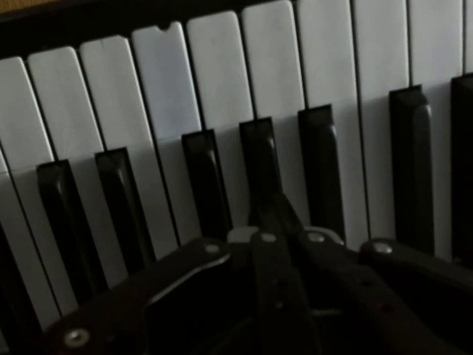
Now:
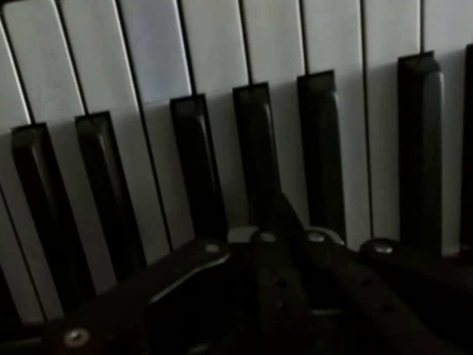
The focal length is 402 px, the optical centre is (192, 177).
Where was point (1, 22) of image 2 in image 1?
[27, 71]
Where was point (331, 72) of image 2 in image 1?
[328, 106]
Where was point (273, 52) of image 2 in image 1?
[275, 90]
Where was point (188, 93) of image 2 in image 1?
[198, 129]
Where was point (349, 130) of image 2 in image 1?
[346, 157]
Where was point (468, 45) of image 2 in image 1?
[452, 79]
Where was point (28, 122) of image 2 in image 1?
[51, 160]
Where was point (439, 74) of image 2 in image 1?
[427, 106]
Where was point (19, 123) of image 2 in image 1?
[43, 161]
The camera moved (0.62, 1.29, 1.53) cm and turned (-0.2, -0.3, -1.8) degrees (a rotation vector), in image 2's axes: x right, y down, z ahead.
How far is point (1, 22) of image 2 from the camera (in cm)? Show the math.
In image 1: (27, 71)
Lens distortion: small
Corrected for the turn = (27, 71) rotated by (0.2, 0.3, 1.8) degrees = (33, 65)
Disparity in y = 65 − 22 = 43 px
Pixels from centre = 65 − 177 = -112 px
Depth = (focal length × move down − pixels from centre × move ahead) / disparity = (402 × 1.29 − (-112) × 1.53) / 43 = (518.58 − (-171.36)) / 43 = 689.94 / 43 = 16.0 cm
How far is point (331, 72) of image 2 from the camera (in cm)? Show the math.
In image 1: (328, 106)
Lens distortion: small
Corrected for the turn = (328, 106) rotated by (0.2, 0.3, 1.8) degrees = (333, 109)
Disparity in y = 109 − 72 = 37 px
Pixels from centre = 109 − 177 = -68 px
Depth = (focal length × move down − pixels from centre × move ahead) / disparity = (402 × 1.29 − (-68) × 1.53) / 37 = (518.58 − (-104.04)) / 37 = 622.62 / 37 = 16.8 cm
